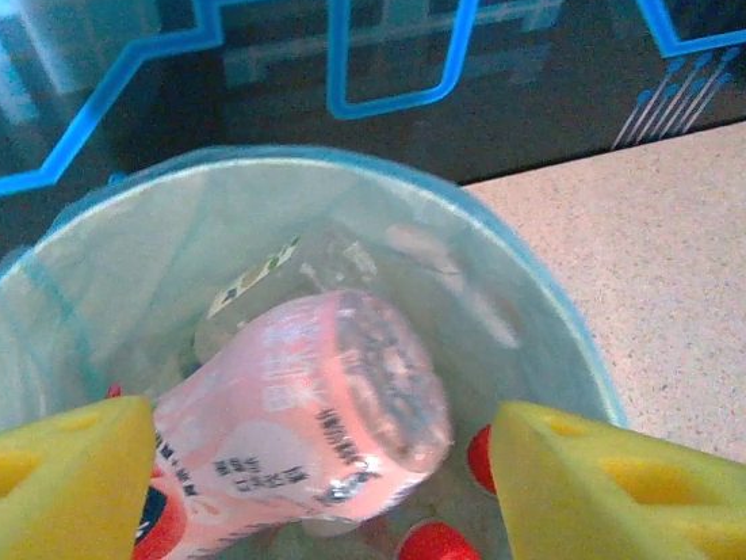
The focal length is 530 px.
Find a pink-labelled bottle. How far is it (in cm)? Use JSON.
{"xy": [313, 411], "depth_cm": 13.4}
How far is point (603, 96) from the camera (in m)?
0.59
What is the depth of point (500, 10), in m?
0.46
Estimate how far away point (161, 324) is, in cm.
30.8
